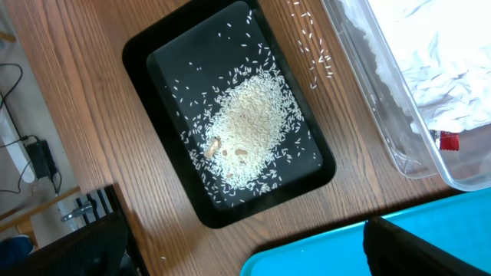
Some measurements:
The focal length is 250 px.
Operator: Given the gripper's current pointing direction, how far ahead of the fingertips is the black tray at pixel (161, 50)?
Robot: The black tray at pixel (161, 50): 300 mm.
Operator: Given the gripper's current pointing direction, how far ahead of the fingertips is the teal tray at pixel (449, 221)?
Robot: The teal tray at pixel (449, 221): 160 mm.
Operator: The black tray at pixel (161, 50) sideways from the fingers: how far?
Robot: 121 mm left, roughly.
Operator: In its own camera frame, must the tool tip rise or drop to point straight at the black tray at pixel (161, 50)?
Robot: Up, toward the black tray at pixel (161, 50).
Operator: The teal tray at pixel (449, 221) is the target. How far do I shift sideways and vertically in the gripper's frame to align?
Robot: Move the gripper 252 mm right and 154 mm down.
